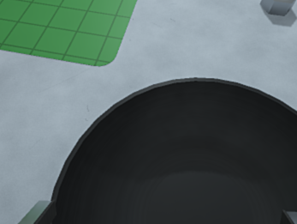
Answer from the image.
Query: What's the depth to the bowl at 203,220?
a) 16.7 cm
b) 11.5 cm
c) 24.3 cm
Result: a
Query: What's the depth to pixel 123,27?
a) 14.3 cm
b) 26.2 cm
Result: b
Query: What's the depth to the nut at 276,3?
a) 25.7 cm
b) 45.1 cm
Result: a
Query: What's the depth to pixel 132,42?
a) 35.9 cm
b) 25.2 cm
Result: b
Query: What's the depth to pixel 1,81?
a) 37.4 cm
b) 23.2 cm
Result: b
